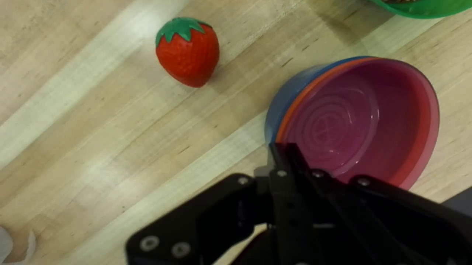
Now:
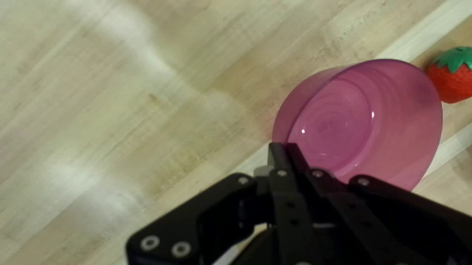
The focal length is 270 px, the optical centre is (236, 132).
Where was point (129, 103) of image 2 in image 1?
out of view
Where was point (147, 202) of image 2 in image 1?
out of view
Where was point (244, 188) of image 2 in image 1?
on the gripper
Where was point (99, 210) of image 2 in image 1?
out of view
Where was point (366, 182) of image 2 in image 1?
on the gripper
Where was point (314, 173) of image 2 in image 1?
on the gripper
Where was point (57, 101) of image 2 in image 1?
out of view
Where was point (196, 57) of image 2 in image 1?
out of view
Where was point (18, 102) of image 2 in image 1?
out of view
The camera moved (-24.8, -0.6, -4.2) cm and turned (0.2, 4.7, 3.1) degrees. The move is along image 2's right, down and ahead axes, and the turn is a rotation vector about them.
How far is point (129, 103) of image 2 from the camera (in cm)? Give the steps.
Match in image 1: out of view, so can't triangulate
Estimated depth ~ 22.5 cm
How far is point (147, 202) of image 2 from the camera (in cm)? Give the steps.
Match in image 1: out of view, so can't triangulate
Estimated depth ~ 26.4 cm
